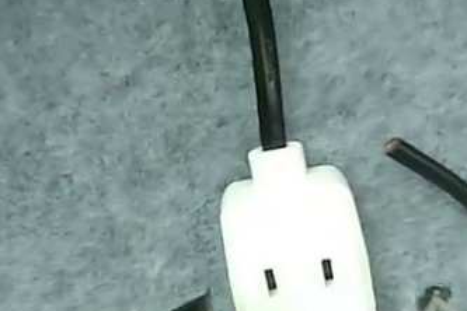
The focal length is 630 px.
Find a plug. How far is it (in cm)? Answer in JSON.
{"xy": [289, 220], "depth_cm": 12.7}
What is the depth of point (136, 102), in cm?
14.0
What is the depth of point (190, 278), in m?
0.155
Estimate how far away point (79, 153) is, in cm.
14.5
